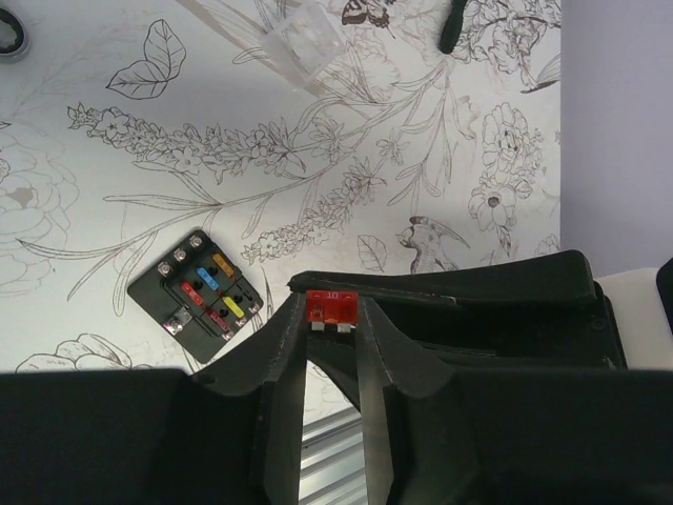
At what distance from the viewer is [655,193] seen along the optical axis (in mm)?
562

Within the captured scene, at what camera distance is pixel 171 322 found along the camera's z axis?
0.309m

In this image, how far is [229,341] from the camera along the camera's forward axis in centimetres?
34.3

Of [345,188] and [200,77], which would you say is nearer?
[200,77]

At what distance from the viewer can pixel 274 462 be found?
0.074m

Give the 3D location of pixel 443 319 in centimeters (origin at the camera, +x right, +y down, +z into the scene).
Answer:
(4.7, 2.9, 18.1)

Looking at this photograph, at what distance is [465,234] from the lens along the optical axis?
1.654 ft

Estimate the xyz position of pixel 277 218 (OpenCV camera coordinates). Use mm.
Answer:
(-52, -31, 359)

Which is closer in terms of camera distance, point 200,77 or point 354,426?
point 200,77

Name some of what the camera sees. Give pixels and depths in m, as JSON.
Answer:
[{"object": "red fuse", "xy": [329, 309], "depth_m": 0.148}, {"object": "table", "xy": [126, 210], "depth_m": 0.292}]

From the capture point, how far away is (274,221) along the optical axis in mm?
359

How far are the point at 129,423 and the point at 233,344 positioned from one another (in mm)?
327

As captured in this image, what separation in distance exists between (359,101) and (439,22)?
152 mm

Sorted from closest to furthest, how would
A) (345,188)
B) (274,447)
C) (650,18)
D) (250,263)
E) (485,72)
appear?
(274,447) < (250,263) < (345,188) < (485,72) < (650,18)

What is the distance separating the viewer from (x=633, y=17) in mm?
551

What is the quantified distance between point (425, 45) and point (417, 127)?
90 mm

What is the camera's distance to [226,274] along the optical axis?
1.014ft

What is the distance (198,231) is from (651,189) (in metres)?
0.602
